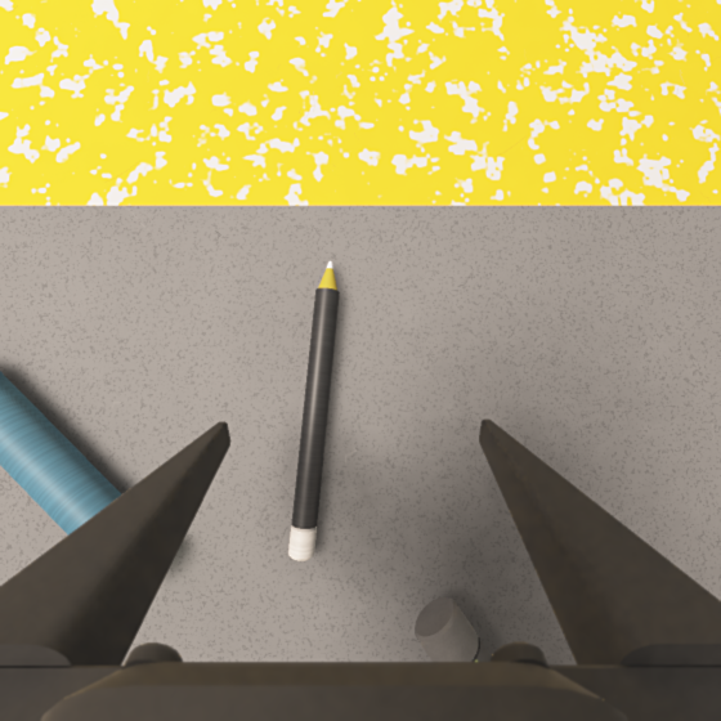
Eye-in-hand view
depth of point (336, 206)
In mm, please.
roughly 146mm
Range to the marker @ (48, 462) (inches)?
roughly 4.6in
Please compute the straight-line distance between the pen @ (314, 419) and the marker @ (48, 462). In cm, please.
roughly 8.8cm
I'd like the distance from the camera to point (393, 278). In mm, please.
roughly 144mm
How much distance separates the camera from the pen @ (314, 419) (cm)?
roughly 12.9cm
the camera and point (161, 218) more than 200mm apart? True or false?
false
